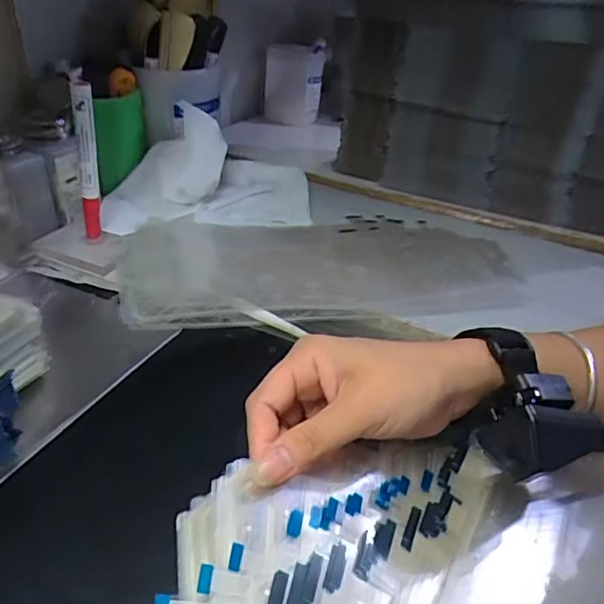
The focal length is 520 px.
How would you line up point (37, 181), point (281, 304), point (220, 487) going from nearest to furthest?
point (220, 487) < point (281, 304) < point (37, 181)

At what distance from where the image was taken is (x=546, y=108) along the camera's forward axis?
62.9cm

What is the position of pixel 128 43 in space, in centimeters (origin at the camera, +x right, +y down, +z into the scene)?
(-18.8, -28.0, 56.2)

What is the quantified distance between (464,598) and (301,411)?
0.115 meters

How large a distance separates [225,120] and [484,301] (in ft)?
1.790

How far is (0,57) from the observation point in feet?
1.579

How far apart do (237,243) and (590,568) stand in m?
0.397

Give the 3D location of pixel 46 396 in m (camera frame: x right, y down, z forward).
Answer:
(-0.179, 0.066, 0.363)

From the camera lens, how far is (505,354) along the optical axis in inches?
11.04

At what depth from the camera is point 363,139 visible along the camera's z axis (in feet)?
2.250

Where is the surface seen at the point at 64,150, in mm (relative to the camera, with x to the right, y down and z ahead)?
(-232, -148, 505)

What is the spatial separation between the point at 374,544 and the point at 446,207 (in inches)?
19.39

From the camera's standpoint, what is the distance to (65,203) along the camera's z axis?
525 millimetres

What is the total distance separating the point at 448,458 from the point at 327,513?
0.290 ft

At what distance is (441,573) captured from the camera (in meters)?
0.239

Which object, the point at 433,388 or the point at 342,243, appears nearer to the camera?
the point at 433,388

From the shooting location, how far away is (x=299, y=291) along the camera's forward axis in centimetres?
46.0

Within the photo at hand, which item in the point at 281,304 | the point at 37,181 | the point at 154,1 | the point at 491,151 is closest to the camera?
the point at 281,304

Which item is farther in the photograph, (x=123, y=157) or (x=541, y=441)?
(x=123, y=157)

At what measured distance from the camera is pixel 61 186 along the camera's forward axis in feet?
1.694

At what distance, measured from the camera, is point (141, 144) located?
0.589 metres

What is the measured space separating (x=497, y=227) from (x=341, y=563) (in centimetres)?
48.6

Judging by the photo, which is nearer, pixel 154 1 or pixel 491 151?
pixel 154 1
